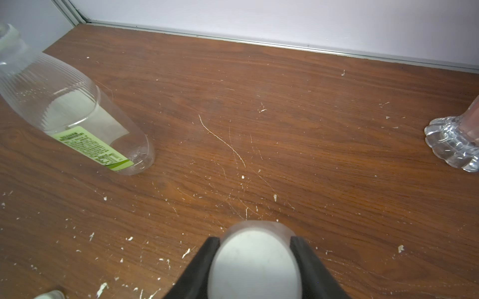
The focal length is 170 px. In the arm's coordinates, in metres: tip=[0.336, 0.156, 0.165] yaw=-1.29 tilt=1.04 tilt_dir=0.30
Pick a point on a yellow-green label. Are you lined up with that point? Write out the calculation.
Yellow-green label: at (77, 138)
Where the gripper would land if lowered vertically: (248, 245)
Gap right in the picture ≈ -0.198 m
Gap up in the picture ≈ 0.102 m
Picture right, in the arm's axes = (cos(yaw), sin(yaw)) = (cos(-1.29), sin(-1.29)) = (0.277, -0.961)
Picture up, in the arm's axes = (-sin(yaw), cos(yaw)) = (0.961, 0.277)
Move = gap right · picture right + gap up · picture up = -0.198 · (0.277, -0.961) + 0.102 · (0.961, 0.277) = (0.043, 0.219) m
Target = tip + move = (0.336, 0.156) + (0.043, 0.219) = (0.379, 0.375) m
Length of the move = √(0.043² + 0.219²) = 0.223 m
Lined up (within 0.02 m)? 0.223 ≥ 0.02, so no
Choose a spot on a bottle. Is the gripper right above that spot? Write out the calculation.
Bottle: at (80, 121)
Where the gripper would land if lowered vertically: (248, 245)
Gap right in the picture ≈ -0.185 m
Gap up in the picture ≈ 0.112 m
Picture right, in the arm's axes = (cos(yaw), sin(yaw)) = (cos(-1.29), sin(-1.29)) = (0.277, -0.961)
Picture up, in the arm's axes = (-sin(yaw), cos(yaw)) = (0.961, 0.277)
Move = gap right · picture right + gap up · picture up = -0.185 · (0.277, -0.961) + 0.112 · (0.961, 0.277) = (0.056, 0.209) m
Target = tip + move = (0.336, 0.156) + (0.056, 0.209) = (0.392, 0.365) m
Length of the move = √(0.056² + 0.209²) = 0.216 m
Lined up (within 0.02 m)? 0.216 ≥ 0.02, so no
